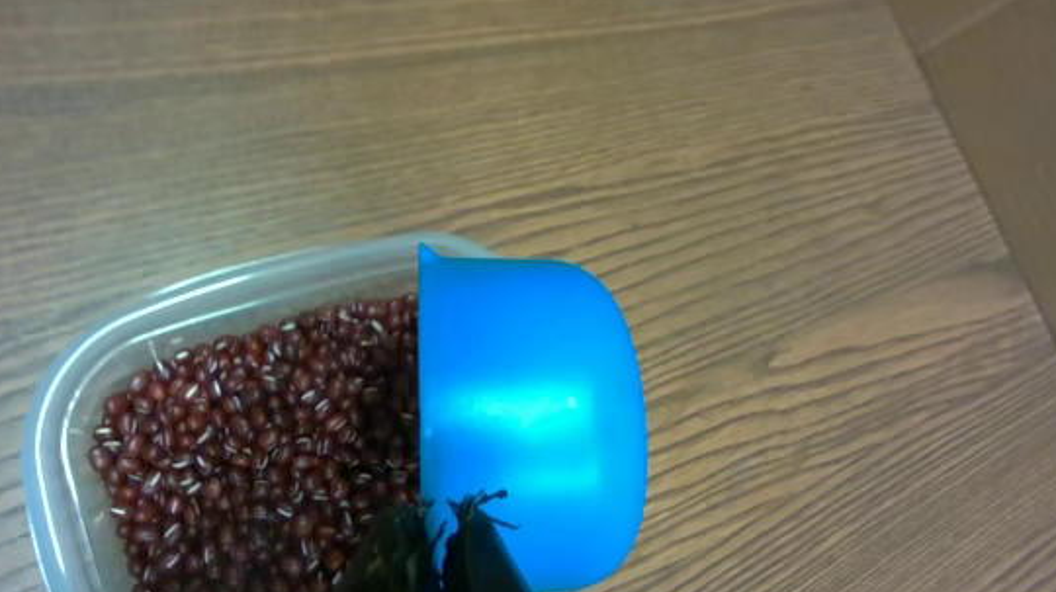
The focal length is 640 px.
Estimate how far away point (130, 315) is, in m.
0.174
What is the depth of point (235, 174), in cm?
26.8
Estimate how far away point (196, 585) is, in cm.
18.3
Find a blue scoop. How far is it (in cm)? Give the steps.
Location: (530, 381)
Opposite edges: (421, 419), (644, 419)
Size in the image = 644 − 421 = 223 px
Actual size ≈ 4.2 cm
Depth = focal length × actual size / size in the image = 640 × 4.2 / 223 = 12.1 cm
